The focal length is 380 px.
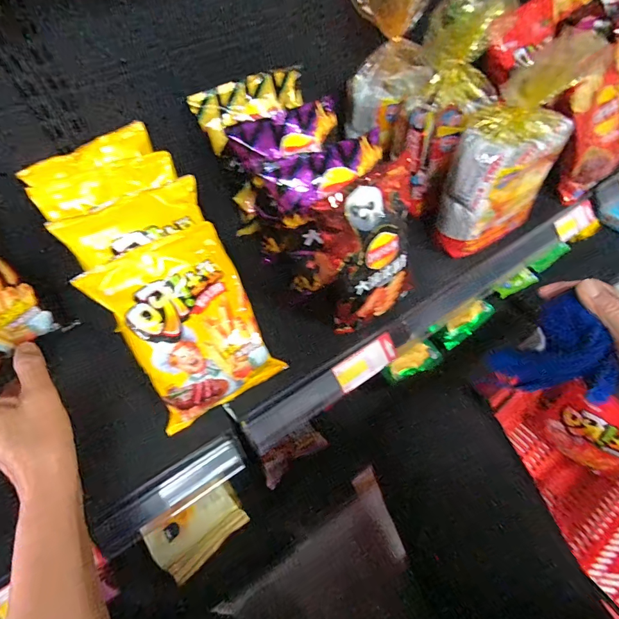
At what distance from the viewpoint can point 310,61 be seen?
20.68 inches

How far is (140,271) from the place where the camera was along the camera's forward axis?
41.5 cm

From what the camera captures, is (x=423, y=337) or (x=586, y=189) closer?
(x=586, y=189)

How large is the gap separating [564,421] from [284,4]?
806 mm

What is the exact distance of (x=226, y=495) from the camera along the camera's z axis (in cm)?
64.1

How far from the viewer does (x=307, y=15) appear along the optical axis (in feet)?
1.595

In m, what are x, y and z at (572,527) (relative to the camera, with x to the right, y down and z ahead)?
(0.481, 0.398, 0.698)

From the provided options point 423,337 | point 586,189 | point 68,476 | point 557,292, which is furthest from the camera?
point 423,337

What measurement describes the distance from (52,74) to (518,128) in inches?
20.90

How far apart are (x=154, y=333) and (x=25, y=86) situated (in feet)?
0.964

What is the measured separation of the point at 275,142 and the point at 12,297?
0.370 m

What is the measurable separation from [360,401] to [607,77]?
639mm

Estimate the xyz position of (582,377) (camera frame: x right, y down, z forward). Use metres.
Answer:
(0.264, 0.065, 0.363)

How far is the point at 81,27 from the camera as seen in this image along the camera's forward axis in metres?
0.382

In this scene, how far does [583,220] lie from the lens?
62.3 centimetres

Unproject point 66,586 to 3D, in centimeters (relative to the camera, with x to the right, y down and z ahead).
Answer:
(-17.7, 20.1, 28.1)

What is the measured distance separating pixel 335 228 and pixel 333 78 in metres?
0.307

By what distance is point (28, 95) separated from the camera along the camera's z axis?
1.301 ft

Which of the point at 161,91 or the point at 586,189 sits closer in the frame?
the point at 161,91

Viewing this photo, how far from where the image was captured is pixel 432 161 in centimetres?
54.0

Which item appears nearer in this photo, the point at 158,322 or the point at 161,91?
the point at 158,322

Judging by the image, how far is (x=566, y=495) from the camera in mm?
721

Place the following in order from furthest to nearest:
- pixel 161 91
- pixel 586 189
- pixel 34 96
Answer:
1. pixel 586 189
2. pixel 161 91
3. pixel 34 96
